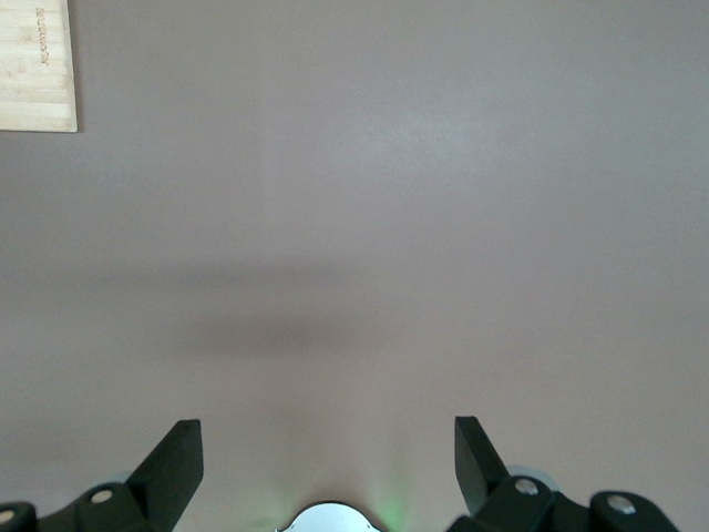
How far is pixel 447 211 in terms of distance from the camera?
0.619m

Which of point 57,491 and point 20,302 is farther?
point 57,491

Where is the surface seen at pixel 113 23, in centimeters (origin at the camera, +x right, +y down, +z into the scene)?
(-33.2, -33.2, 57.9)

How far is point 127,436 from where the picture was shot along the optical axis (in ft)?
2.252

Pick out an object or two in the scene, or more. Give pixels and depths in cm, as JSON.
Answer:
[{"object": "bamboo cutting board", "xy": [33, 67], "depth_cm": 58.8}]

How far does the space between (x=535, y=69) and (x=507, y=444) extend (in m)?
0.565

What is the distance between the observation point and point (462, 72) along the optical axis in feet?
1.921

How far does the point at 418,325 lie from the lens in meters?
0.650

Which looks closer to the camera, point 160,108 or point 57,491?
point 160,108

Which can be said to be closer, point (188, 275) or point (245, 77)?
point (245, 77)

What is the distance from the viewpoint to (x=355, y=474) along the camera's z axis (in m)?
0.695

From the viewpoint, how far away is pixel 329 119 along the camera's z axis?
59.8 cm

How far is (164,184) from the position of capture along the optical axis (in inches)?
24.25

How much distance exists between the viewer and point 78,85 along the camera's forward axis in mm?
593

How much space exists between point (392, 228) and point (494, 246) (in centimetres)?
15.2

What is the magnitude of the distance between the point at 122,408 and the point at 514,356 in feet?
2.043

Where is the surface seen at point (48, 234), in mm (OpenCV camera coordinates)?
(-458, -49, 630)

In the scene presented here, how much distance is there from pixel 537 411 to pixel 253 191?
1.814 feet
